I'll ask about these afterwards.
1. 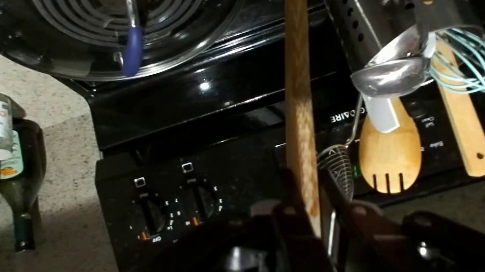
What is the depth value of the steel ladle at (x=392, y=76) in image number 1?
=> About 30.0 centimetres.
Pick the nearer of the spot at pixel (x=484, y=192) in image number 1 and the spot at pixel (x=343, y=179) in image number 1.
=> The spot at pixel (x=343, y=179) in image number 1.
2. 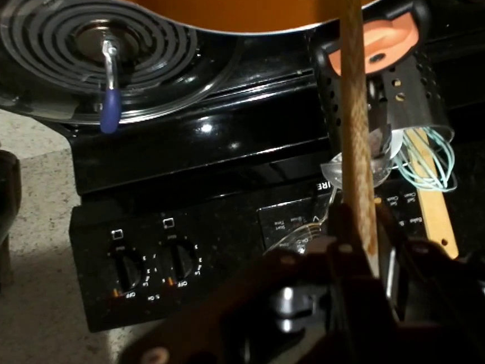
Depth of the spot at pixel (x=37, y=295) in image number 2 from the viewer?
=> About 72.2 centimetres.
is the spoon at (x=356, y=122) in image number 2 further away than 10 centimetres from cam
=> Yes.
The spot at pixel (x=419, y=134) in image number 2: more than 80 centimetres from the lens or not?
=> No.
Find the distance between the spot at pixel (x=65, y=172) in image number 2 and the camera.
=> About 77.6 centimetres.
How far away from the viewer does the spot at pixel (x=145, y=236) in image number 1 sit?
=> About 51.0 centimetres.
